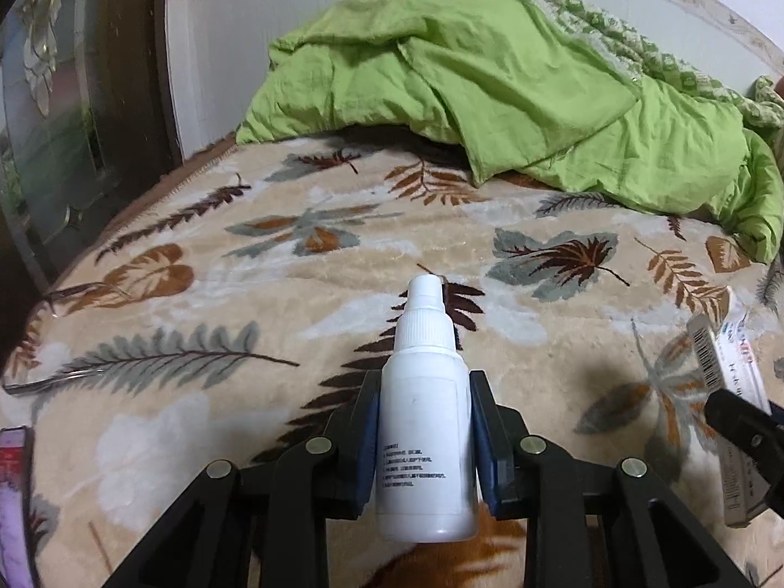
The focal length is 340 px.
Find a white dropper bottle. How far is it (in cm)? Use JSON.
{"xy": [426, 422], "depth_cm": 8.9}
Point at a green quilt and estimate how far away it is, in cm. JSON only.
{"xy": [509, 103], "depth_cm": 38.9}
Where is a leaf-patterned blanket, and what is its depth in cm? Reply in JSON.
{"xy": [263, 279], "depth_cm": 25.4}
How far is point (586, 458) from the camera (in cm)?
16.5
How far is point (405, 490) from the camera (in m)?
0.078
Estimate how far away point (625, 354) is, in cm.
22.6
